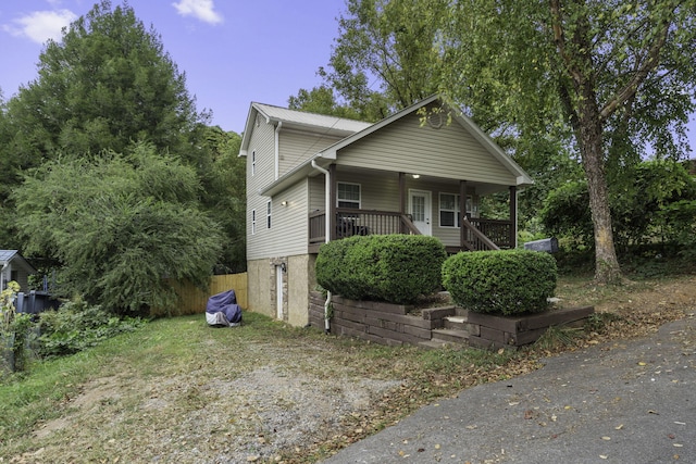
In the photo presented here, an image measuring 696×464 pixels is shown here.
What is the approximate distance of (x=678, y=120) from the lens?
1112 centimetres

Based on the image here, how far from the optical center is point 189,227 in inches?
614

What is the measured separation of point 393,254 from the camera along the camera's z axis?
7.61 m

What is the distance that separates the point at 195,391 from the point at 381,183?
862cm

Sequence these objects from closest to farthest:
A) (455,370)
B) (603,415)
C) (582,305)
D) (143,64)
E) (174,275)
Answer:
(603,415) → (455,370) → (582,305) → (174,275) → (143,64)

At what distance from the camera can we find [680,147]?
11.4 meters

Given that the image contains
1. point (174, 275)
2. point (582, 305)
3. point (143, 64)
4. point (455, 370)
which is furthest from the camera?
point (143, 64)

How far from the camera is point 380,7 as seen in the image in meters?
21.1

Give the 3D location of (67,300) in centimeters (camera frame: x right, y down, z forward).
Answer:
(-954, 233, 1418)

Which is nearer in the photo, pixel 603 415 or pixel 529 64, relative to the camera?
pixel 603 415

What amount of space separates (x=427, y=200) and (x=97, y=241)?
11.1 metres

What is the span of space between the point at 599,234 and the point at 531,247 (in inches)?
162

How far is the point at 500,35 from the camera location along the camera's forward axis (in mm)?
9398

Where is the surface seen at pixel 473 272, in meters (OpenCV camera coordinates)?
(1.77, 0.57, 5.88)

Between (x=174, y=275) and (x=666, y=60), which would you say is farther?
(x=174, y=275)

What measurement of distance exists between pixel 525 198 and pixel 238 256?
49.2ft

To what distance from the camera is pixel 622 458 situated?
2.88 m

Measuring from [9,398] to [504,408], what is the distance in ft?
24.0

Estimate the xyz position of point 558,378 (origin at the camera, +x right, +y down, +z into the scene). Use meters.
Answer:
(2.33, 1.62, 4.61)

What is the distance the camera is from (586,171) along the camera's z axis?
982 centimetres

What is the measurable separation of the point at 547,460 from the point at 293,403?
2.75 m

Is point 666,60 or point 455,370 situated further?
point 666,60

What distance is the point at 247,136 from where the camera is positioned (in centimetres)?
1788
